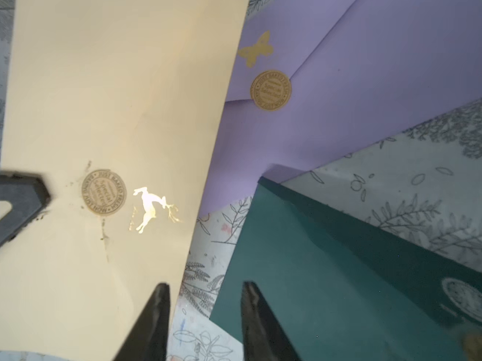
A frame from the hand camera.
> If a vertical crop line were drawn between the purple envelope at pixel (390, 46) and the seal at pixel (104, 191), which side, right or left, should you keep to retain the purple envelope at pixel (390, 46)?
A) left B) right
B
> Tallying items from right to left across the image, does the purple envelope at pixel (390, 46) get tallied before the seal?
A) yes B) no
A
